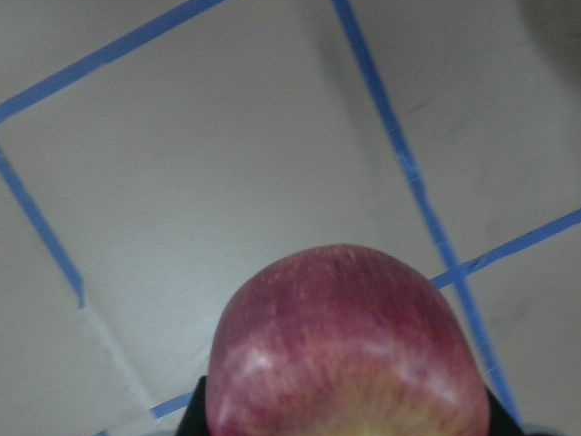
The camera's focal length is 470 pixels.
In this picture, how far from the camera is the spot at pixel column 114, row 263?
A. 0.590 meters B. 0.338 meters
B
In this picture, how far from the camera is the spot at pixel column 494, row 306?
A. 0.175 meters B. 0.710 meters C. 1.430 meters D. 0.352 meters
D
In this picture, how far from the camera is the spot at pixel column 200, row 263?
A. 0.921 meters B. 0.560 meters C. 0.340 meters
C
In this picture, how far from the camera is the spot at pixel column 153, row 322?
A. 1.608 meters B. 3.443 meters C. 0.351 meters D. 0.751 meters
C
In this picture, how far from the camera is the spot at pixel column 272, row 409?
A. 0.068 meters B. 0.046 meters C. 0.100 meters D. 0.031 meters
C
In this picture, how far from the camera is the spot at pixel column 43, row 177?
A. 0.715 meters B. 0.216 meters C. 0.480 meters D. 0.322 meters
D
